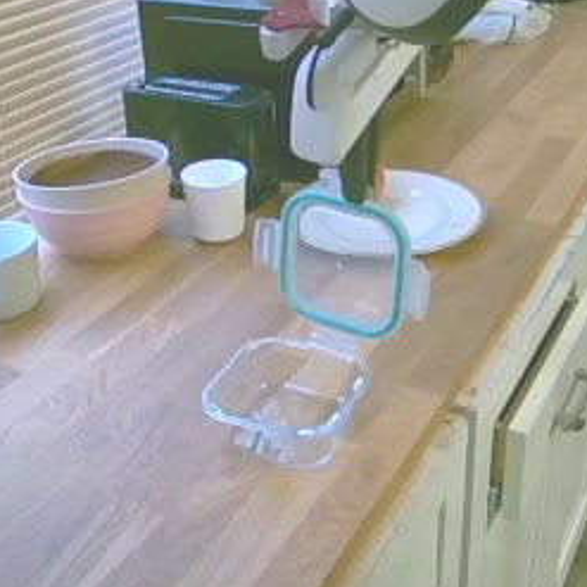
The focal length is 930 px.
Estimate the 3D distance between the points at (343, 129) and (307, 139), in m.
0.03
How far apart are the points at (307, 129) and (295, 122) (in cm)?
1.0
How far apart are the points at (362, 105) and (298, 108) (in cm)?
6.0
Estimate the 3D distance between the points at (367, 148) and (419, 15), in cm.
24.4
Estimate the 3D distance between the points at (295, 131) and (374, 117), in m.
0.11
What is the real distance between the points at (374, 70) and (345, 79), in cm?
6.5
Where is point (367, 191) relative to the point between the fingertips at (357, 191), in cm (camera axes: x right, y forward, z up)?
0.6, -1.5, -0.1
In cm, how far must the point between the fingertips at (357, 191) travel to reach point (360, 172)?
3.4
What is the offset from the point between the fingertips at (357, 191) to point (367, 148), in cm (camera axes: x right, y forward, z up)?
0.2, -5.1, 3.2
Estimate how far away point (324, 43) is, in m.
0.62
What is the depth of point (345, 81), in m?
0.64
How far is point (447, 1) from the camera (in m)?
0.50
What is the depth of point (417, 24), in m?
0.51
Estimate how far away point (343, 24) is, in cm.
63.9
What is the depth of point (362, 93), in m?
0.68
